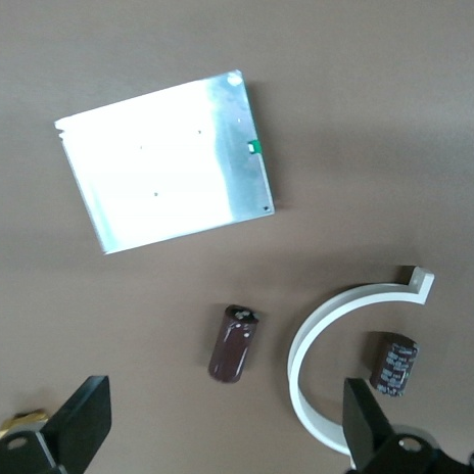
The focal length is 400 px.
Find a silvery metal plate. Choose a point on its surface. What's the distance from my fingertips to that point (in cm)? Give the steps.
Where the fingertips would meet: at (226, 399), depth ~ 16.4 cm
Silvery metal plate: at (168, 163), depth ~ 27.3 cm
Forward = object depth - fingertip depth = 27.3 - 16.4 = 10.9 cm
Right of the fingertips ~ -4.7 cm
Down from the fingertips ~ -12.1 cm
Straight-line distance = sqrt(forward**2 + right**2 + down**2) = sqrt(10.9**2 + (-4.7)**2 + (-12.1)**2) = 17.0 cm
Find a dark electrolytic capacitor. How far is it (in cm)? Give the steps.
Pixel: (240, 321)
Edge pixels: (222, 381), (243, 308)
Size in pixels = sqrt((243 - 222)**2 + (381 - 308)**2) = 76 px
True size ~ 6.5 cm
Distance from the camera = focal length * true size / size in pixels = 400 * 6.5 / 76 = 34.2 cm
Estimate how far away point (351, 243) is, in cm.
32.8
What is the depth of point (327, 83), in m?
0.293
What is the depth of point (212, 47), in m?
0.287
